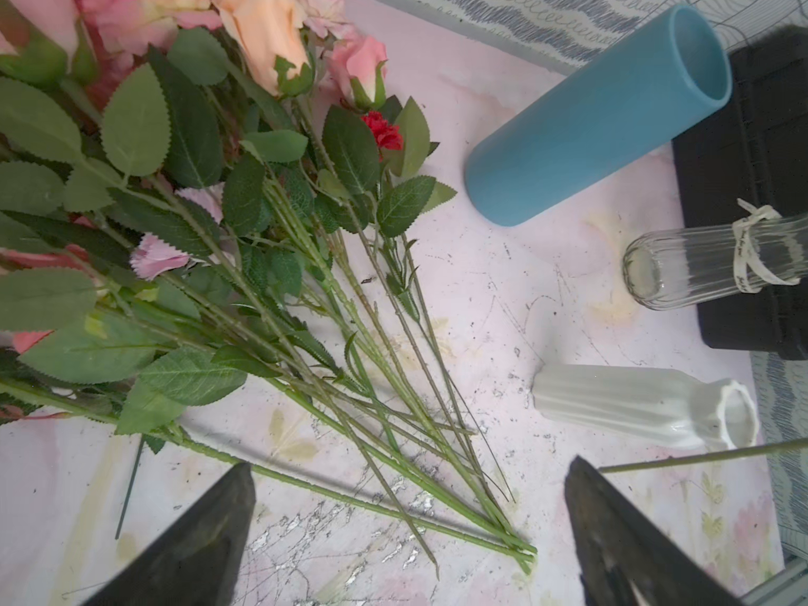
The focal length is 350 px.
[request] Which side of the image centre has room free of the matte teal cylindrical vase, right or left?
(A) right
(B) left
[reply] B
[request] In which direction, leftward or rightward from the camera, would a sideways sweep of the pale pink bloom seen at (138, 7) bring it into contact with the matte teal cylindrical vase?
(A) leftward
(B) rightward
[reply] B
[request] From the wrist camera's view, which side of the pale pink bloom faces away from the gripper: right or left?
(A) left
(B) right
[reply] A
